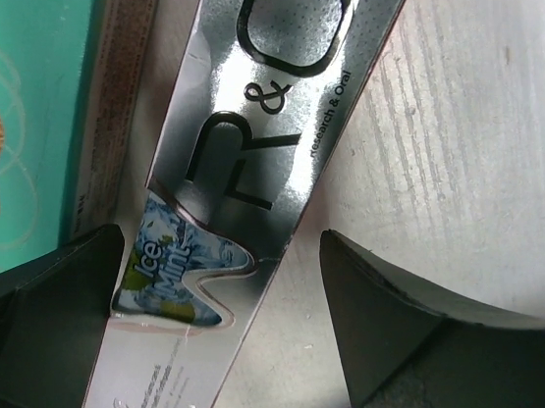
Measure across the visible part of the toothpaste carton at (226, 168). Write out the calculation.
Real size ~ 4.4 cm
Opposite edges: (160, 138), (305, 206)
Size in the image = sqrt((305 - 160)**2 + (206 - 138)**2) = 160 px
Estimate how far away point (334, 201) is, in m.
0.150
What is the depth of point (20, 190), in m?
0.110
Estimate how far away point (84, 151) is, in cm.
11.3
